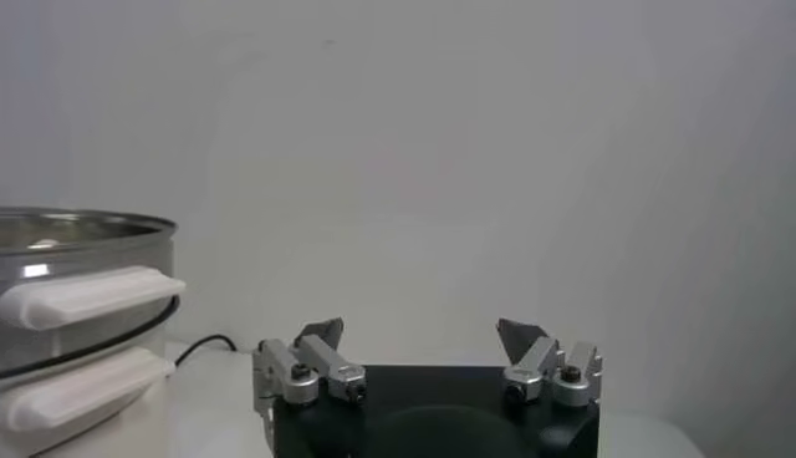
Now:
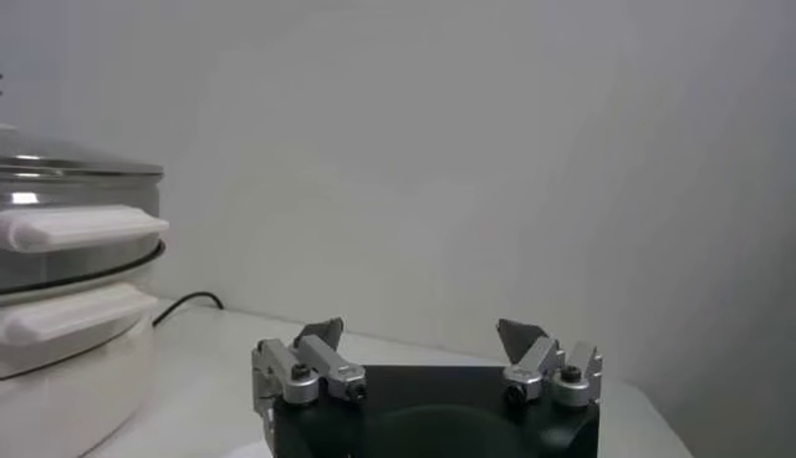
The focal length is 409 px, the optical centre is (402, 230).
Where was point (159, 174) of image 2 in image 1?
[173, 228]
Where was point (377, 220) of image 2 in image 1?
[392, 256]
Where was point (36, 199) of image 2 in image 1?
[48, 270]
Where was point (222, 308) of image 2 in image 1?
[234, 350]
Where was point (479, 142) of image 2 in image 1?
[495, 173]
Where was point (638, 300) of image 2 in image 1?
[669, 331]
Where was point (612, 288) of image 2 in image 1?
[640, 318]
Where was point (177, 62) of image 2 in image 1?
[185, 103]
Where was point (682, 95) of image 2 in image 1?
[702, 119]
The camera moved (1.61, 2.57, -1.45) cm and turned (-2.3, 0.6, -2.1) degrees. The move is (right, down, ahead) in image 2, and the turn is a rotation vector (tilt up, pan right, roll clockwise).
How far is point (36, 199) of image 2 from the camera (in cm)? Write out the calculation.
Match in image 1: (48, 270)
Lens distortion: small
Corrected for the turn = (48, 270) rotated by (2.3, -0.6, 2.1) degrees = (40, 241)
Shift in y = 241 − 199 = 42 px
Pixels from centre = 241 − 230 = 11 px
Depth = (focal length × move down − pixels from centre × move ahead) / shift = (409 × 2.57 − 11 × (-1.45)) / 42 = (1051.13 − (-15.95)) / 42 = 1067.08 / 42 = 25.4 cm
